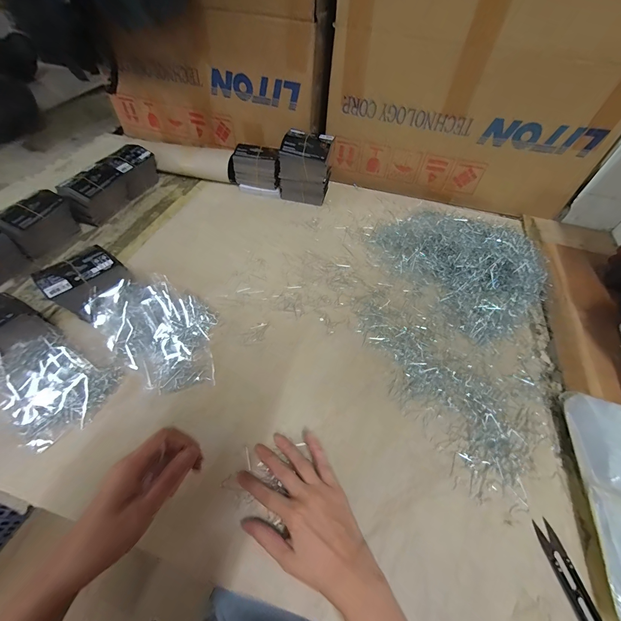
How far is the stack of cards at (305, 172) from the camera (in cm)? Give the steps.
Opposite edges: (306, 132), (306, 204)
Real size: about 16.1 cm
Size in pixels = 204 - 132 = 72 px
Focal length: about 300 px
Depth = focal length * real size / size in pixels = 300 * 16.1 / 72 = 67.1 cm
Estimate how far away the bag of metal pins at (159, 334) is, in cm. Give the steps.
Opposite edges: (88, 320), (217, 320)
Real size: about 19.3 cm
Size in pixels = 217 - 88 = 129 px
Depth = focal length * real size / size in pixels = 300 * 19.3 / 129 = 44.9 cm
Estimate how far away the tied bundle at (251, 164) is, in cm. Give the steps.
Opposite edges: (228, 167), (279, 167)
Real size: about 12.1 cm
Size in pixels = 279 - 228 = 51 px
Depth = focal length * real size / size in pixels = 300 * 12.1 / 51 = 71.2 cm
